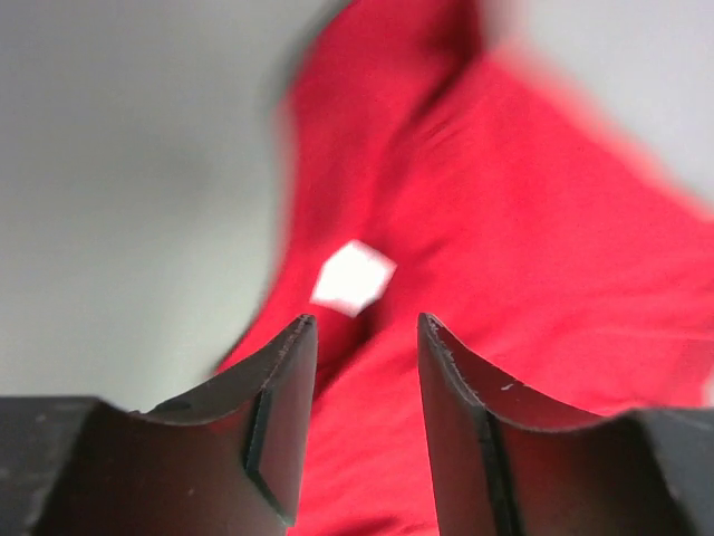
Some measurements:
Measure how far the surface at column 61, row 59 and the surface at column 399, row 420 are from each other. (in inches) 9.9
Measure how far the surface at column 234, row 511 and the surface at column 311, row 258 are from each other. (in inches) 5.6
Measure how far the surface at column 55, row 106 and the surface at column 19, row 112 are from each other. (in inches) 0.4
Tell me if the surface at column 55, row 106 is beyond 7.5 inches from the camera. No.
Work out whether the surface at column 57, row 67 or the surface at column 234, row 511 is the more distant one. surface at column 57, row 67
